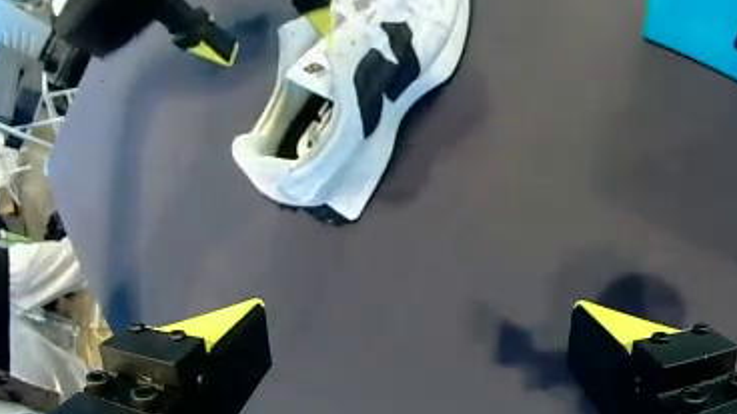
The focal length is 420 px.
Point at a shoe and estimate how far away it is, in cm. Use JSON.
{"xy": [315, 153], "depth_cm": 30.9}
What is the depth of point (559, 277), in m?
0.298
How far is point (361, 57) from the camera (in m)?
0.309
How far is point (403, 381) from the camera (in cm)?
31.6
